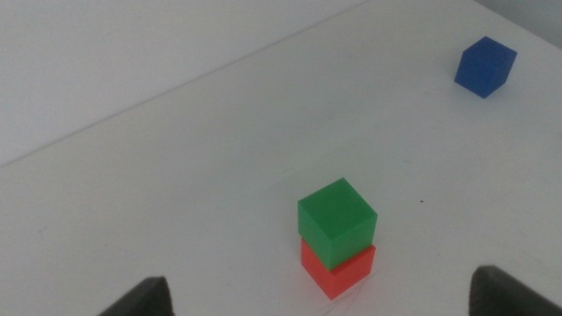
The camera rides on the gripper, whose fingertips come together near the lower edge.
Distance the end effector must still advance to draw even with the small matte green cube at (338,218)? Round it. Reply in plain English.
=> The small matte green cube at (338,218): 27 cm.
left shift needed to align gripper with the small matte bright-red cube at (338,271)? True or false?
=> false
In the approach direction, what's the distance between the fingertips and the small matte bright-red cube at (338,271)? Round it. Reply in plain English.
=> 28 cm ahead.
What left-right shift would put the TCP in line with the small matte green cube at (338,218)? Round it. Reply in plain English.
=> 2 cm right, approximately.
